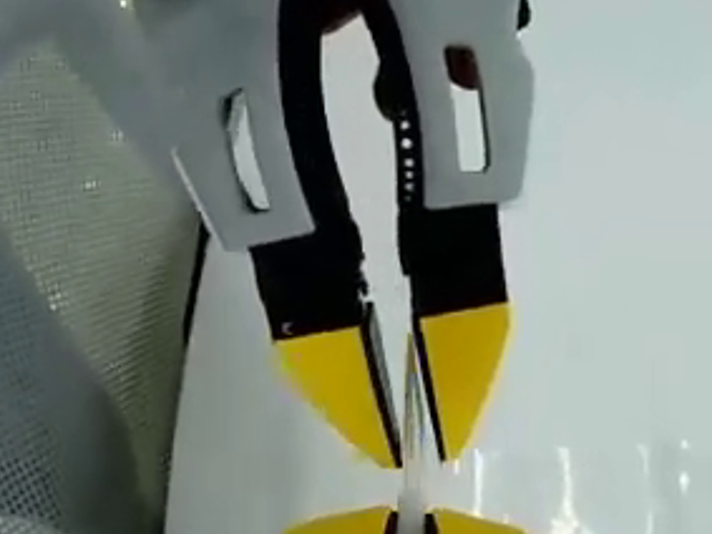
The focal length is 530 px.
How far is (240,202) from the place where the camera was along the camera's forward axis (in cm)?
12.0

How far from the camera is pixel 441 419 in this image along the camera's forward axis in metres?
0.14

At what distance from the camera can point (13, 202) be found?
19.8cm

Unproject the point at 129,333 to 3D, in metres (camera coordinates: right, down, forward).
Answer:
(-0.109, 0.032, 0.238)

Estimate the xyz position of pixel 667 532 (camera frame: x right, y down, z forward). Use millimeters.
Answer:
(139, 124, 190)

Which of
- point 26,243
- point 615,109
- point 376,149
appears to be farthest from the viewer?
point 615,109

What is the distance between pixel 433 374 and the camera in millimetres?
133

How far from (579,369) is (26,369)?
25.2 centimetres

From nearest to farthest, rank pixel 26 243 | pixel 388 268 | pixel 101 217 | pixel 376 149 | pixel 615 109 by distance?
pixel 26 243, pixel 101 217, pixel 388 268, pixel 376 149, pixel 615 109

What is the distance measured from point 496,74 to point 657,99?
1.278ft

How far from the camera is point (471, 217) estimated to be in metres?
0.12

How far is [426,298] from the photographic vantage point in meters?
0.13

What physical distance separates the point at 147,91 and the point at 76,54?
51 mm

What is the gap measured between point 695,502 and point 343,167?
270mm

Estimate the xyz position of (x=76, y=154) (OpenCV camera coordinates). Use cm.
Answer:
(-13.8, -5.4, 23.2)

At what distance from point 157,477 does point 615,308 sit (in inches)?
9.76

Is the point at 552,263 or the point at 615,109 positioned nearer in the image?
the point at 552,263

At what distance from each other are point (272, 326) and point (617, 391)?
18.7 centimetres

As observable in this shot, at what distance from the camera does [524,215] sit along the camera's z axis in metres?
0.30

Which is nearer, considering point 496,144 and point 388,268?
point 496,144

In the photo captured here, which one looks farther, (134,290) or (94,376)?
(134,290)

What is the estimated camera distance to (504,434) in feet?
0.73

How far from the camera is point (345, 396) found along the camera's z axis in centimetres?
13.6
